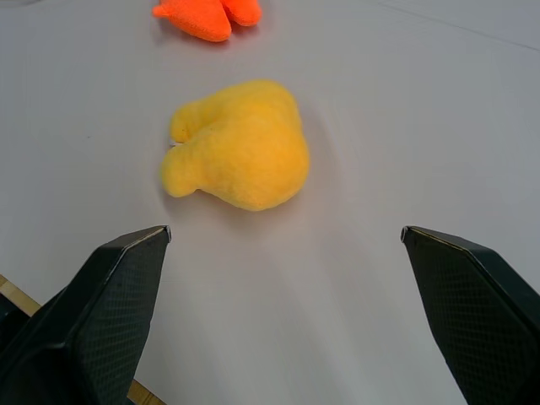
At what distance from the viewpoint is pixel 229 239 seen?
0.212 meters

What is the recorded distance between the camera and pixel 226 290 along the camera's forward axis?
197mm

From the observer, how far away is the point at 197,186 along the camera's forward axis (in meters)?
0.191

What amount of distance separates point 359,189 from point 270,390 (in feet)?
0.433

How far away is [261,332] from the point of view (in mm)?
186

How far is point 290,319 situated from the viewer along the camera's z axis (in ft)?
0.620

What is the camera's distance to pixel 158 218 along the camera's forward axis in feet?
0.716

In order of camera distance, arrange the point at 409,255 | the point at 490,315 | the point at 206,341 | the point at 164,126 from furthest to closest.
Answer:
the point at 164,126 → the point at 206,341 → the point at 409,255 → the point at 490,315

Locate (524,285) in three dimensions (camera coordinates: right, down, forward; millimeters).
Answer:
(50, 16, 63)

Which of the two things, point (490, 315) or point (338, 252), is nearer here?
point (490, 315)

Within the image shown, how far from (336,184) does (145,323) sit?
16.6cm

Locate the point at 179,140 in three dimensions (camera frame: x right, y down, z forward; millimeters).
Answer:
(-56, -40, 218)

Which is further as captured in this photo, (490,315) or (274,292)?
(274,292)

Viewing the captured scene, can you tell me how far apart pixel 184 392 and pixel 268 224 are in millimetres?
105

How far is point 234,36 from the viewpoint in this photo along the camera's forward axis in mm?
304

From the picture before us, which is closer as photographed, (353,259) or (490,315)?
(490,315)

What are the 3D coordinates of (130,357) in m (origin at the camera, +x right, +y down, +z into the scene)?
(-0.030, 0.034, 0.073)

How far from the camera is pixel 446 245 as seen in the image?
0.078 m

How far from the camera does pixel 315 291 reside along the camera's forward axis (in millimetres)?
195

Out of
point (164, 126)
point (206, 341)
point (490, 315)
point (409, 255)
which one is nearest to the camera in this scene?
point (490, 315)

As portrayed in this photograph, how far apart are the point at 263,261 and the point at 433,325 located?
0.129 m

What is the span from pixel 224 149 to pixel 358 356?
0.132 metres

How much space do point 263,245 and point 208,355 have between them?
70 mm
